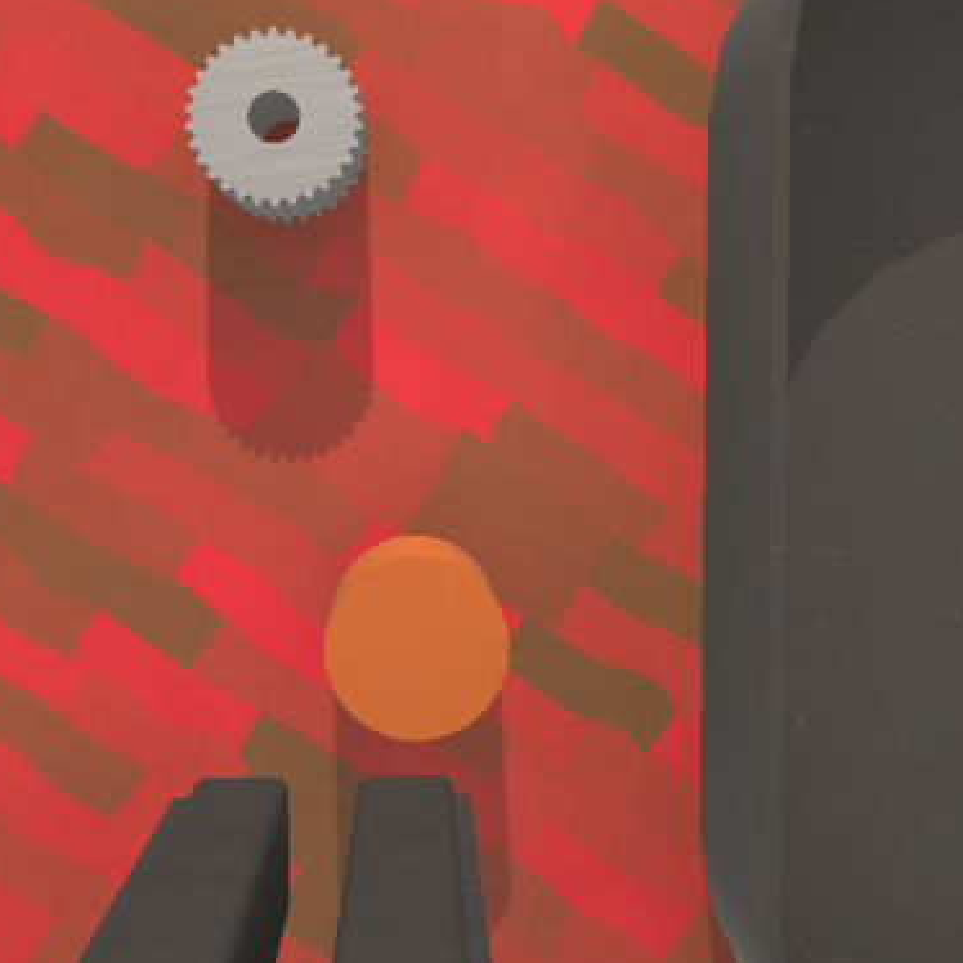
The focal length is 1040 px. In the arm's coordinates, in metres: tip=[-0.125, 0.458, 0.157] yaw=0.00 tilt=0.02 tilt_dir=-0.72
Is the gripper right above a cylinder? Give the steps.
Cylinder: pixel (415, 639)
Spot straight below the gripper: (352, 656)
Error right in the picture ≈ 0.011 m
Error up in the picture ≈ 0.003 m
Picture right, in the arm's axes = (cos(yaw), sin(yaw)) = (cos(0.00), sin(0.00)) = (1.000, 0.000)
Picture up, in the arm's axes = (-sin(yaw), cos(yaw)) = (0.000, 1.000)
Move = error right × picture right + error up × picture up = 0.011 × (1.000, 0.000) + 0.003 × (0.000, 1.000) = (0.011, 0.003) m
Goal = tip + move = (-0.125, 0.458) + (0.011, 0.003) = (-0.114, 0.461) m
Length of the move = √(0.011² + 0.003²) = 0.011 m
Lined up (within 0.02 m)? 0.011 < 0.02, so yes
